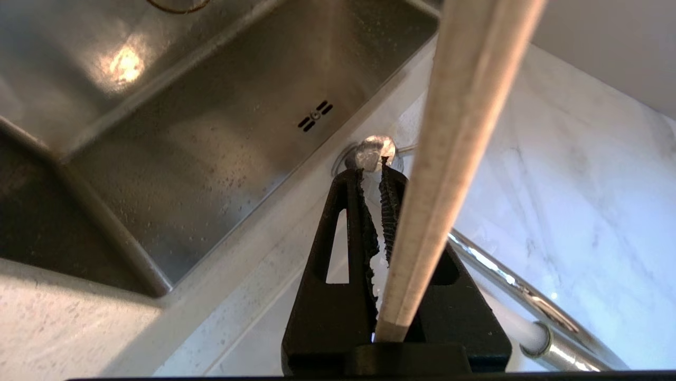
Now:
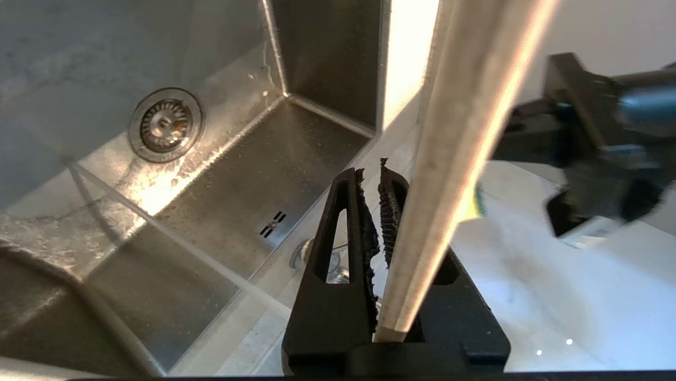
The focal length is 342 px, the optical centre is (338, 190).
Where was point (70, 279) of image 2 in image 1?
[47, 156]
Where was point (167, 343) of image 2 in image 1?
[174, 249]
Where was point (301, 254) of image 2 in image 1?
[348, 159]
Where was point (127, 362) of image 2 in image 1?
[121, 267]
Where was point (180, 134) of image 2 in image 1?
out of view
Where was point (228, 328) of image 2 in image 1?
[253, 239]
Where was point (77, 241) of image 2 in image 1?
[52, 102]
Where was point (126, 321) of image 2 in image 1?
[121, 217]
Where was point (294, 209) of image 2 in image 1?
[343, 102]
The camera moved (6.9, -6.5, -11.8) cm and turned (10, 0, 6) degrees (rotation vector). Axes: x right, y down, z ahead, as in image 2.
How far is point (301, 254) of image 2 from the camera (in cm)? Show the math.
In image 1: (348, 159)
Lens distortion: small
Without the rotation = (348, 159) rotated by (-10, 0, -6) degrees = (348, 218)
Disparity in x = 348 - 301 = 47 px
Pixels from centre = 348 - 338 = 10 px
Depth = (focal length * move right - pixels from centre * move ahead) / disparity = (342 * 6.9 - 10 * (-11.8)) / 47 = (2359.8 - (-118)) / 47 = 2477.8 / 47 = 52.7 cm
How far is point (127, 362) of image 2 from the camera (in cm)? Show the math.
In image 1: (121, 267)
Lens distortion: small
Without the rotation = (121, 267) rotated by (-10, 0, -6) degrees = (120, 357)
Disparity in x = 120 - 127 = -7 px, too small to triangulate
Depth by eye ≈ 40.1 cm
